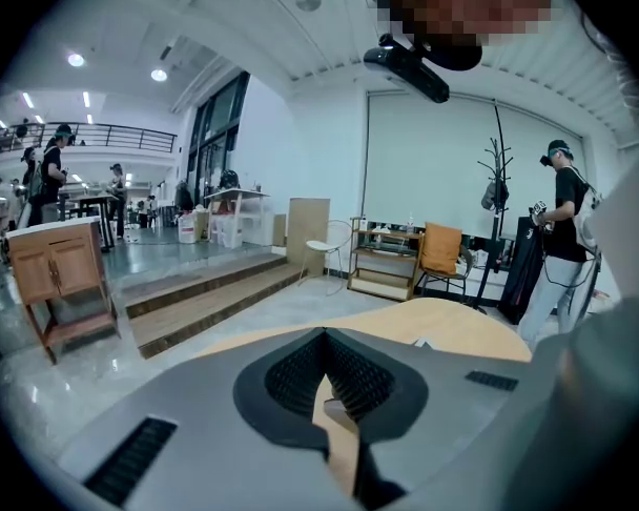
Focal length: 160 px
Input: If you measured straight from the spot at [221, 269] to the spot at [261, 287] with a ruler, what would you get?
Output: 0.46 m
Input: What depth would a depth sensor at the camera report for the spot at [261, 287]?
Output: 1.39 m
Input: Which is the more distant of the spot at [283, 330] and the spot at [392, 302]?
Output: The spot at [392, 302]
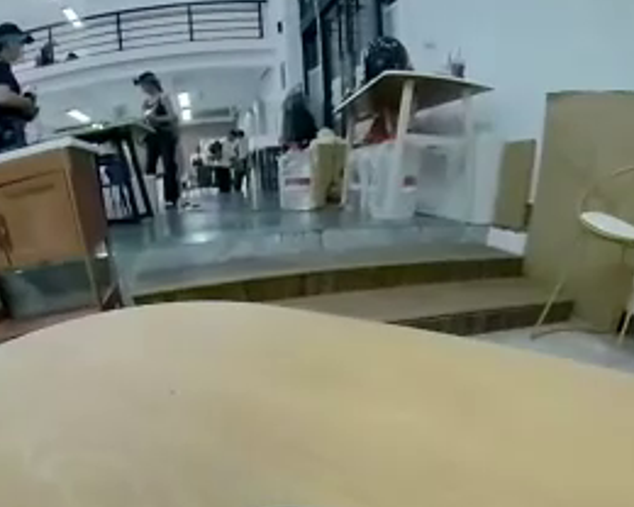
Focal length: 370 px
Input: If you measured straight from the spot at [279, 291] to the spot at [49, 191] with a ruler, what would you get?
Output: 0.88 m
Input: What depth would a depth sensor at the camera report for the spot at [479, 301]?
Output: 1.40 m
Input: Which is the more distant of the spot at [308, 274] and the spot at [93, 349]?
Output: The spot at [308, 274]
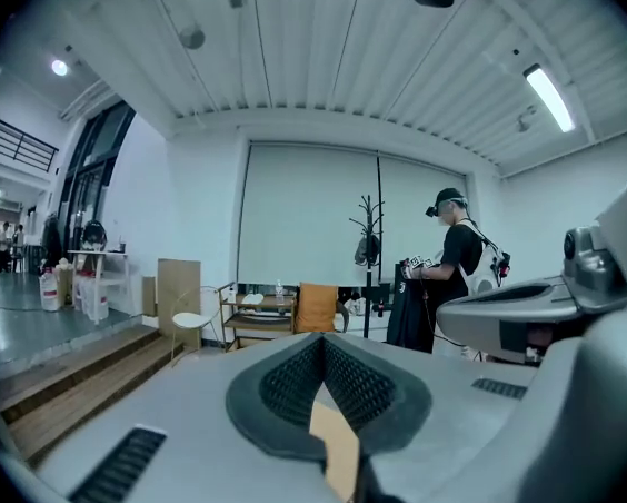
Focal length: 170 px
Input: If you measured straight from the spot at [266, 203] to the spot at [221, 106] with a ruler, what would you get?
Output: 1.35 m
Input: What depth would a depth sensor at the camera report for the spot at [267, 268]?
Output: 1.94 m
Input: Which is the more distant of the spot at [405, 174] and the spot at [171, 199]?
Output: The spot at [405, 174]
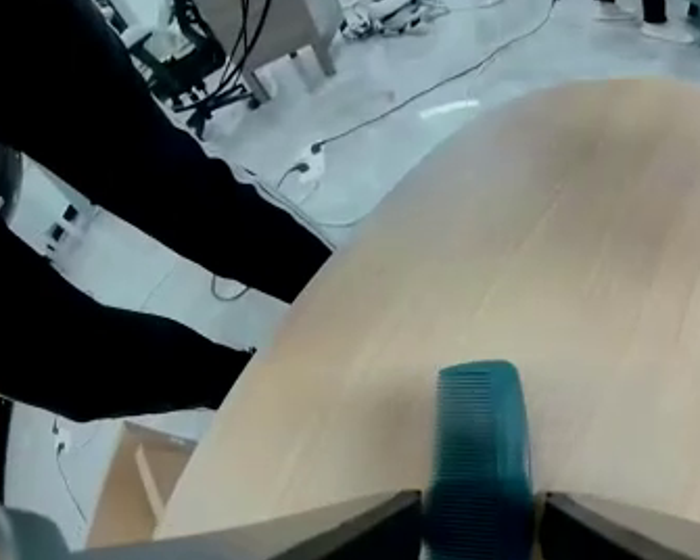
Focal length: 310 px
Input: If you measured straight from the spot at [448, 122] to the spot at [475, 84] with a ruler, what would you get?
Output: 0.26 m
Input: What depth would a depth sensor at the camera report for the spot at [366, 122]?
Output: 1.36 m
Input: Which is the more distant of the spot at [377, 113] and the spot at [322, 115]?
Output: The spot at [322, 115]
